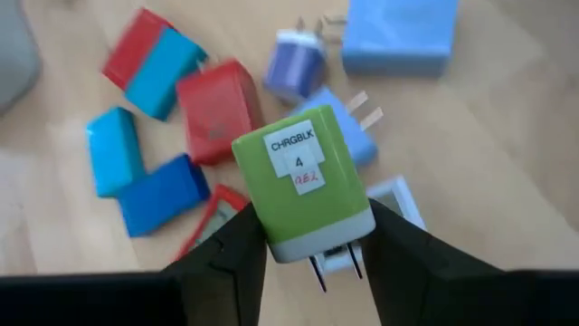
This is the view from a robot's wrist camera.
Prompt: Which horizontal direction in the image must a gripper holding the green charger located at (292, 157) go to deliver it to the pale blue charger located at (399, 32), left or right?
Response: right

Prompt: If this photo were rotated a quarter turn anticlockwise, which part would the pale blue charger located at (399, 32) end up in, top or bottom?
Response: top

